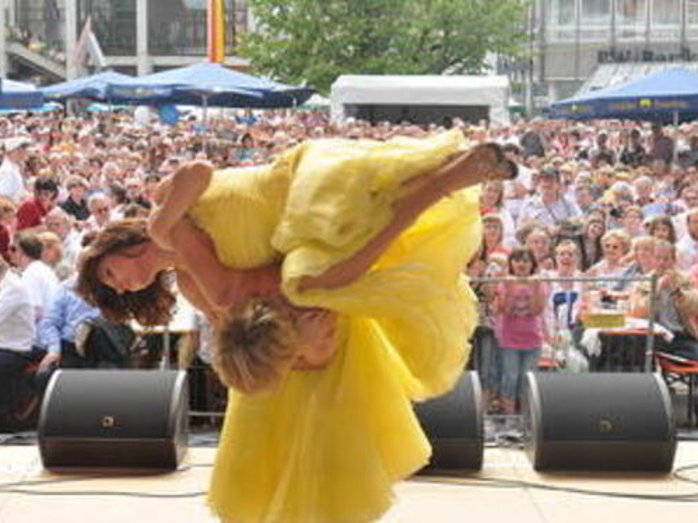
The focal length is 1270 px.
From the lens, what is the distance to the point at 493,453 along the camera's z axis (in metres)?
7.42

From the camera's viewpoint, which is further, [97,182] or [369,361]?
[97,182]

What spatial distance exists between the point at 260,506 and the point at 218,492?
16 cm

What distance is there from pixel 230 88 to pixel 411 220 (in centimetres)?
1777

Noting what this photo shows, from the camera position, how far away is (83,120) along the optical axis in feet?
125

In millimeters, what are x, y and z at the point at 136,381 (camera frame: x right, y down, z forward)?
(-1162, 654, 6899)

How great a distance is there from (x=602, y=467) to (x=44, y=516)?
2.93 meters

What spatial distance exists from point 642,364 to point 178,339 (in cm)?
332

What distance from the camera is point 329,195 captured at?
3627mm

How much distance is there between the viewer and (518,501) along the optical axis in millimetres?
6551

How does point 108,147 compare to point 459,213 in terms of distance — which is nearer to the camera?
point 459,213

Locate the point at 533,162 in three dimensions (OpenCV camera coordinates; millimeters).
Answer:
(2896, -1548, 20011)

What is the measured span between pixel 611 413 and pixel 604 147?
911 inches

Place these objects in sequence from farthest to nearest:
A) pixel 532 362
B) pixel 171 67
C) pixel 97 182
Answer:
1. pixel 171 67
2. pixel 97 182
3. pixel 532 362

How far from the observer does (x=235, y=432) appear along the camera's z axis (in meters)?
4.24

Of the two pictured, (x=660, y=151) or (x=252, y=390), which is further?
(x=660, y=151)

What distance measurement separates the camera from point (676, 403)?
33.7 ft

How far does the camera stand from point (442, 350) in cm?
401

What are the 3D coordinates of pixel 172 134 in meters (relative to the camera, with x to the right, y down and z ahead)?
(-3.89, -2.80, 27.89)

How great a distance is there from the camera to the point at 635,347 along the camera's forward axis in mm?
8992

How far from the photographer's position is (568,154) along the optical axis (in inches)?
1140

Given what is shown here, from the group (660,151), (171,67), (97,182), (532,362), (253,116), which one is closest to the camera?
(532,362)

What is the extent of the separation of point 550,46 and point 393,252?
200 feet
